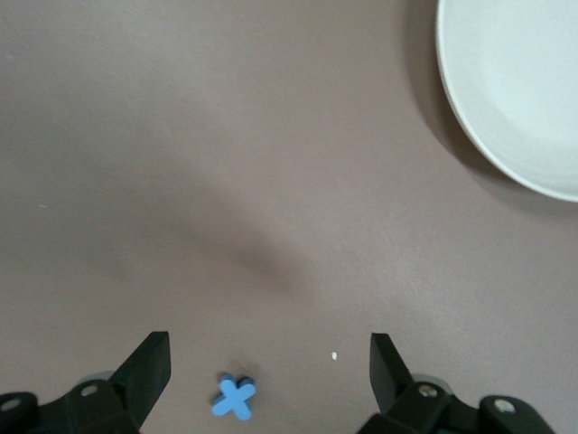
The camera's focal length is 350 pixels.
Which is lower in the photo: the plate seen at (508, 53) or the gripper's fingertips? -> the gripper's fingertips
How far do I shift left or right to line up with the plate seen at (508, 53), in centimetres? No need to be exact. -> 15 cm to the right
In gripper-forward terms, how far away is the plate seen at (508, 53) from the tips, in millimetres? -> about 67 mm
